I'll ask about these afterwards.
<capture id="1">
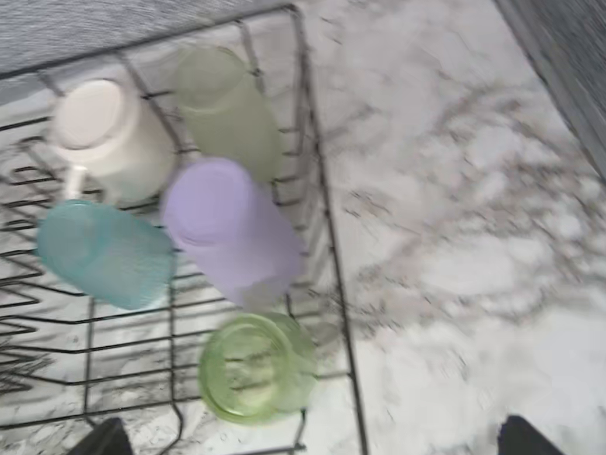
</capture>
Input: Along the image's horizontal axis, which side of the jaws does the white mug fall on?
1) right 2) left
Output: 2) left
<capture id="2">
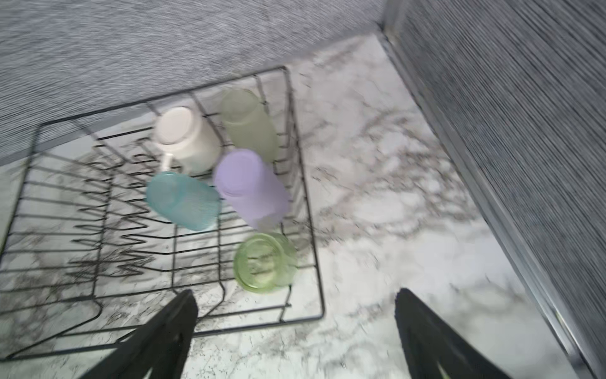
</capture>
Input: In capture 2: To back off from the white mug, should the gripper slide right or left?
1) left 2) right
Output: 2) right
